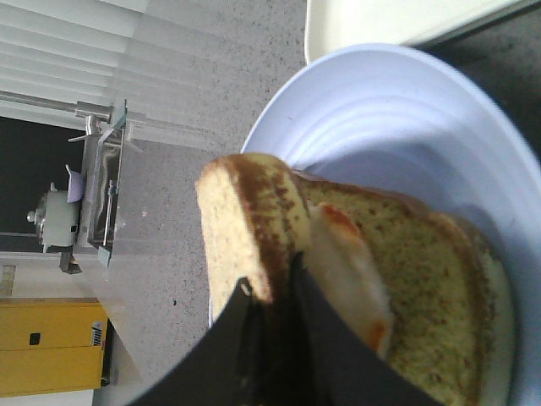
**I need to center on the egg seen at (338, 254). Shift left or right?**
Looks like right.

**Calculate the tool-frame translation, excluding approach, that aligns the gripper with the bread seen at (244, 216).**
Move 0.009 metres left and 0.029 metres up.

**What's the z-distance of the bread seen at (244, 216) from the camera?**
Approximately 0.104 metres.

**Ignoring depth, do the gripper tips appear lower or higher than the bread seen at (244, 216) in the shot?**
In the shot, the gripper tips appear lower than the bread seen at (244, 216).

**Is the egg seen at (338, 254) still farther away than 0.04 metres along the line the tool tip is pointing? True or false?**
False.

